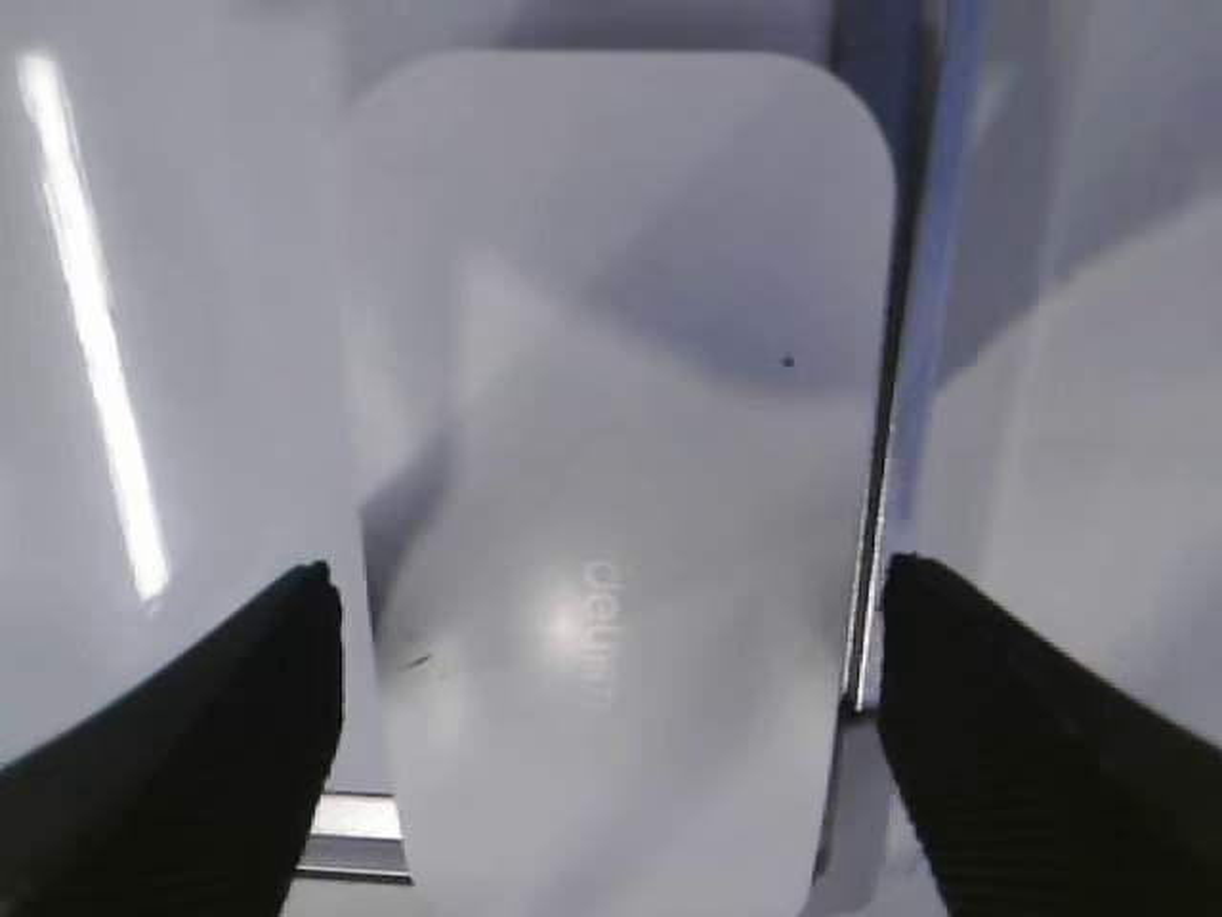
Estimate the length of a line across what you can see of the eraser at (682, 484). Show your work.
Actual size ≈ 6.2 cm
Opposite edges: (365, 484), (867, 484)
Size in pixels = 867 − 365 = 502 px
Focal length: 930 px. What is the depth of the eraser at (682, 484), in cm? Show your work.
Distance from the camera = focal length × actual size ÷ size in pixels = 930 × 6.2 ÷ 502 = 11.5 cm
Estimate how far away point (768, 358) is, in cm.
10.9
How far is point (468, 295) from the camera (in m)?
0.11
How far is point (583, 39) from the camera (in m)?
0.13
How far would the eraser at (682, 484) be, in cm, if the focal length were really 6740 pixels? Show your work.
Distance from the camera = focal length × actual size ÷ size in pixels = 6740 × 6.2 ÷ 502 = 83.2 cm
